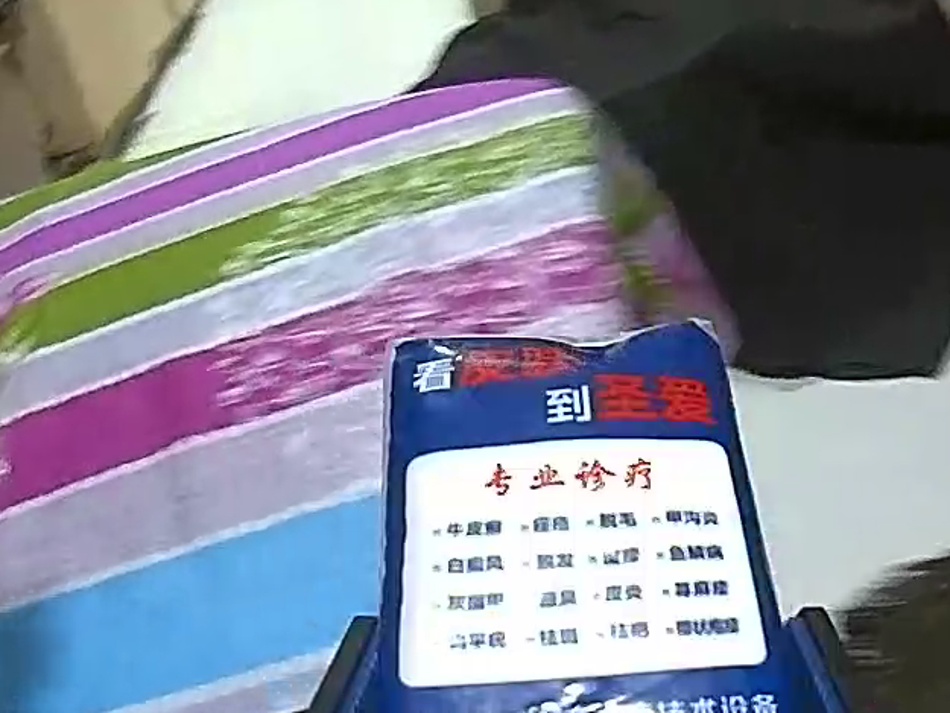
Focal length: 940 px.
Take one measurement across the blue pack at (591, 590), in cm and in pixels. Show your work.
Physical span ≈ 4.8 cm
Edges: (382, 603), (769, 580)
Span in the image = √((769 - 382)² + (603 - 580)²) = 388 px
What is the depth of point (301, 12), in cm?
234.5
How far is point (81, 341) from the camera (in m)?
0.428
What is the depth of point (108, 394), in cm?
39.4
